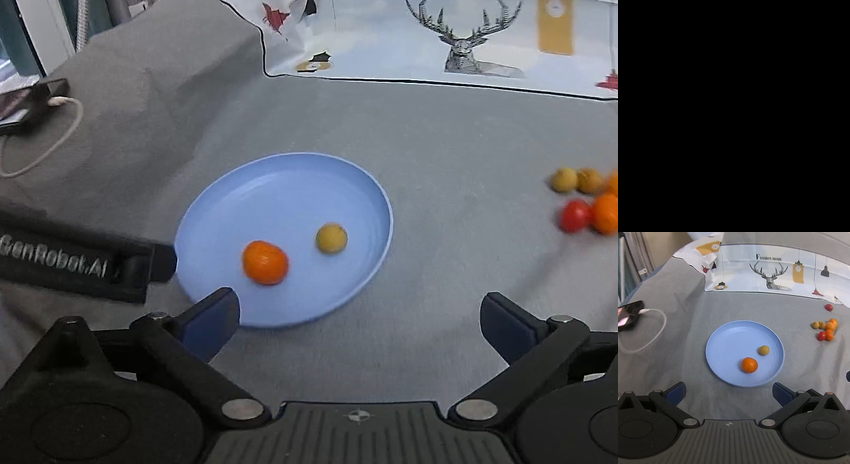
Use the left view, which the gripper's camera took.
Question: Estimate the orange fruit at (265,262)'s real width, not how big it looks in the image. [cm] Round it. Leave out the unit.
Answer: 4

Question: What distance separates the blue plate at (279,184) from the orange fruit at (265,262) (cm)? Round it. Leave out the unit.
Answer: 12

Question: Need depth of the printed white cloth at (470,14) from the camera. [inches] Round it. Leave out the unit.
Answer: 23

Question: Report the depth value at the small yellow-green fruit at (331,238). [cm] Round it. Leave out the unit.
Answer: 33

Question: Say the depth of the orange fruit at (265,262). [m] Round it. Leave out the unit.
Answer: 0.30

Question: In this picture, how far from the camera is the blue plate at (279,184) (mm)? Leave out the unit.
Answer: 398

